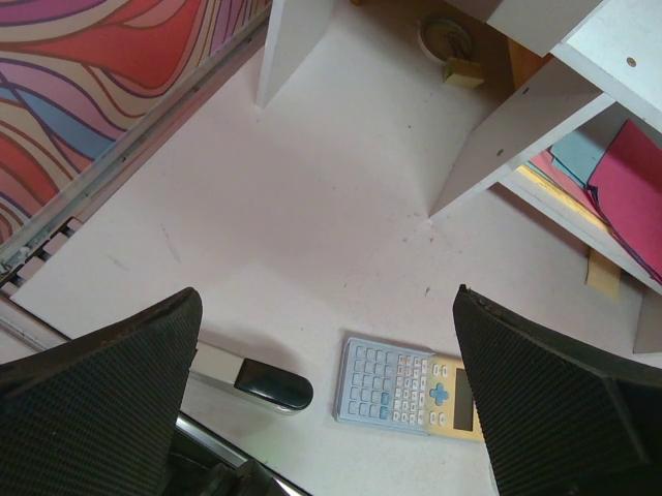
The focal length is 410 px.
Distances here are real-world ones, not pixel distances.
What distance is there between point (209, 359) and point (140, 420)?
24.3cm

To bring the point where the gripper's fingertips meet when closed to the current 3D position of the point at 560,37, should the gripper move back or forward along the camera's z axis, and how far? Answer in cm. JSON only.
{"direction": "forward", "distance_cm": 8.9}

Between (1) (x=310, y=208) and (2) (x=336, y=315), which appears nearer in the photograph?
(2) (x=336, y=315)

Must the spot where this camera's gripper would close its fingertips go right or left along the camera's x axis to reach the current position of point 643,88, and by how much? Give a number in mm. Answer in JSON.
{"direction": "right", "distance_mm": 212}

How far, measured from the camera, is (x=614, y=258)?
394 mm

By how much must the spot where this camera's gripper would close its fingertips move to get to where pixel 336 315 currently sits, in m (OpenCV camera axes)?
(0.007, 0.053, 0.273)

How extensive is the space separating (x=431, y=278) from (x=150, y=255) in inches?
11.87

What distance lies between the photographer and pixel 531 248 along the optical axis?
0.52m

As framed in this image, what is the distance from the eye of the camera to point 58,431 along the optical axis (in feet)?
0.24

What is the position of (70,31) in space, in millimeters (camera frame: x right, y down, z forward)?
(-206, -171, 319)

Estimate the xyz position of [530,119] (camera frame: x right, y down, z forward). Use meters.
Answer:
(0.184, -0.119, 0.374)

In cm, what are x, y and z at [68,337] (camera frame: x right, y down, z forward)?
(-22.7, 7.8, 34.9)

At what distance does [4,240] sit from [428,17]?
610mm

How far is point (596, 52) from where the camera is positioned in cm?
26.7

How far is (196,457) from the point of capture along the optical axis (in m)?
0.34

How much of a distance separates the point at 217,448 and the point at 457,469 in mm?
239

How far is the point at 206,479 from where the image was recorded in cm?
23.9

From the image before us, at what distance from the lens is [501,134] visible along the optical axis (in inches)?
16.64

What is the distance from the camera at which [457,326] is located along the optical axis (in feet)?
0.47

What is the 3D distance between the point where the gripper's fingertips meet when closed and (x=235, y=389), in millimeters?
218

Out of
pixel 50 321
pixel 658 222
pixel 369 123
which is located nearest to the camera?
pixel 50 321

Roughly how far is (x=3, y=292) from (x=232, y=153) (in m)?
0.25

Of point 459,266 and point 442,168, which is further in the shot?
point 442,168

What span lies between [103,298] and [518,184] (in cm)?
39.9

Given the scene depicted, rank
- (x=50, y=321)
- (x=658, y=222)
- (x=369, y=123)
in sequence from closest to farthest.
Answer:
(x=50, y=321), (x=658, y=222), (x=369, y=123)

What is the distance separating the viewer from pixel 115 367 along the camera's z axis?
3.55 inches

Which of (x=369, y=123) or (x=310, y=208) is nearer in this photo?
(x=310, y=208)
